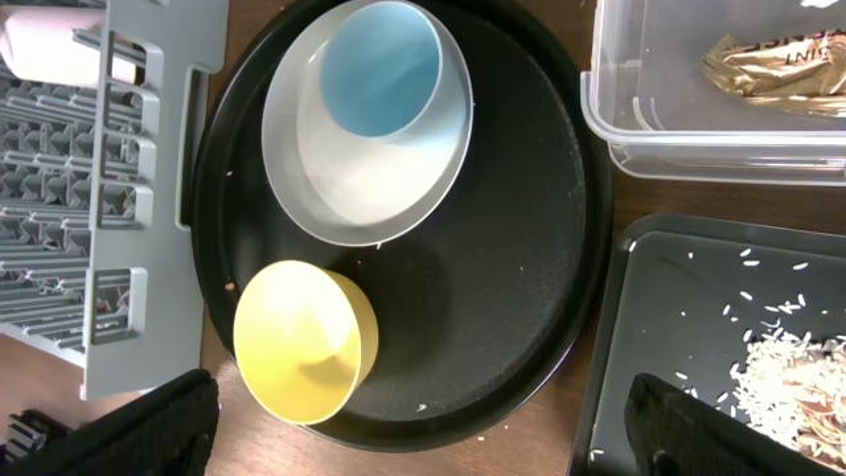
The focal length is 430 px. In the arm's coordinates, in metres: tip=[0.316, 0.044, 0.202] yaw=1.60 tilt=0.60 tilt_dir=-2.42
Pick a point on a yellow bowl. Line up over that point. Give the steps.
Yellow bowl: pixel (303, 340)
Where the gripper would land: (548, 296)
Offset right in the picture: about -0.200 m
Offset up in the picture: about -0.047 m
Picture right, in the arm's axes = (cos(yaw), sin(yaw)) = (cos(1.60), sin(1.60)) = (-0.029, 1.000)
Picture up, in the arm's axes = (-sin(yaw), cos(yaw)) = (-1.000, -0.029)
Move = offset right * picture right + offset up * picture up = -0.200 * (-0.029, 1.000) + (-0.047) * (-1.000, -0.029) = (0.053, -0.199) m
Goal = tip + move = (0.316, 0.044) + (0.053, -0.199) = (0.369, -0.155) m
Length of the move = sqrt(0.053^2 + (-0.199)^2) = 0.206 m
Lined up to begin with (within 0.02 m)? 0.206 >= 0.02, so no
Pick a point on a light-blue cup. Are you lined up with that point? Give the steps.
Light-blue cup: pixel (384, 66)
Where the gripper would land: (548, 296)
Offset right in the picture: about -0.092 m
Offset up in the picture: about 0.147 m
Picture right, in the arm's axes = (cos(yaw), sin(yaw)) = (cos(1.60), sin(1.60)) = (-0.029, 1.000)
Picture up, in the arm's axes = (-sin(yaw), cos(yaw)) = (-1.000, -0.029)
Move = offset right * picture right + offset up * picture up = -0.092 * (-0.029, 1.000) + 0.147 * (-1.000, -0.029) = (-0.144, -0.096) m
Goal = tip + move = (0.316, 0.044) + (-0.144, -0.096) = (0.172, -0.052) m
Length of the move = sqrt((-0.144)^2 + (-0.096)^2) = 0.173 m
Lined up (within 0.02 m)? 0.173 >= 0.02, so no
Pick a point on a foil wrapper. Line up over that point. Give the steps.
Foil wrapper: pixel (775, 66)
Where the gripper would land: (548, 296)
Offset right in the picture: about 0.117 m
Offset up in the picture: about 0.127 m
Picture right, in the arm's axes = (cos(yaw), sin(yaw)) = (cos(1.60), sin(1.60)) = (-0.029, 1.000)
Picture up, in the arm's axes = (-sin(yaw), cos(yaw)) = (-1.000, -0.029)
Move = offset right * picture right + offset up * picture up = 0.117 * (-0.029, 1.000) + 0.127 * (-1.000, -0.029) = (-0.130, 0.113) m
Goal = tip + move = (0.316, 0.044) + (-0.130, 0.113) = (0.186, 0.157) m
Length of the move = sqrt((-0.130)^2 + 0.113^2) = 0.172 m
Lined up to begin with (within 0.02 m)? 0.172 >= 0.02, so no
